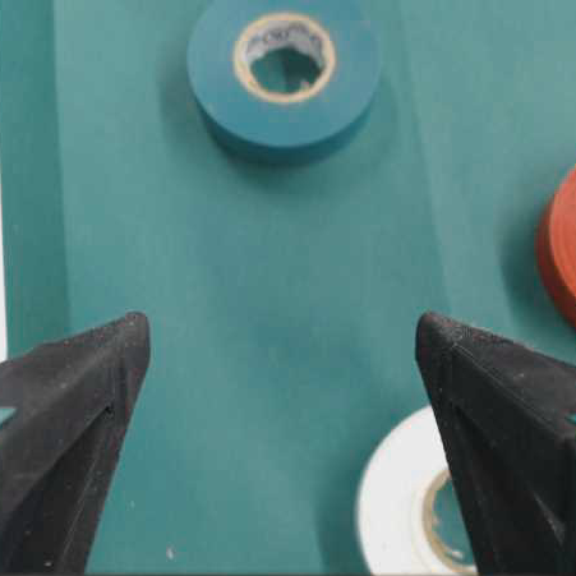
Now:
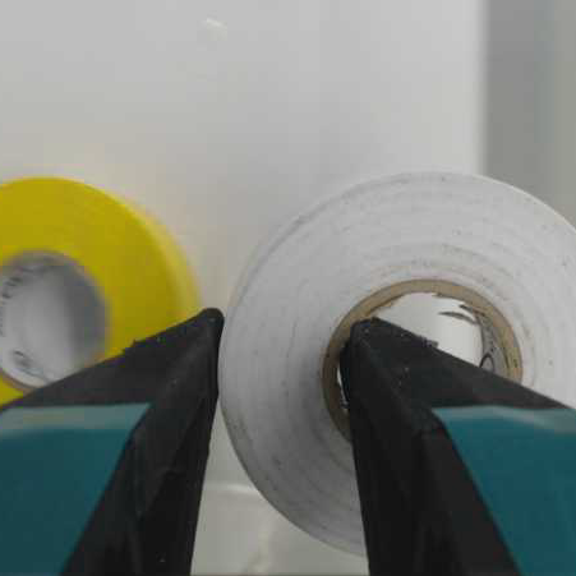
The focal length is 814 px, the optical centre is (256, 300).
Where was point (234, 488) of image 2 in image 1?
out of view
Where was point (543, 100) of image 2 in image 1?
out of view
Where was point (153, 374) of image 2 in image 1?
on the gripper
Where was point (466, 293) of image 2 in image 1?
out of view
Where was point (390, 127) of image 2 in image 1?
out of view
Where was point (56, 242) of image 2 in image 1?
out of view
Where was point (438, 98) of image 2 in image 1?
out of view
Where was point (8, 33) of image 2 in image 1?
out of view
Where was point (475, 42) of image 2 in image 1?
out of view
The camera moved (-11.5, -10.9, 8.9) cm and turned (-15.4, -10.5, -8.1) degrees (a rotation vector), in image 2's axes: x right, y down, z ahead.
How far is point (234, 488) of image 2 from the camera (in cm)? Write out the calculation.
Same point in image 1: out of view, so can't triangulate
Estimated depth ≈ 21.8 cm
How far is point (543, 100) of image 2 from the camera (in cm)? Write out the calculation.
Same point in image 1: out of view, so can't triangulate
Estimated depth ≈ 20.4 cm
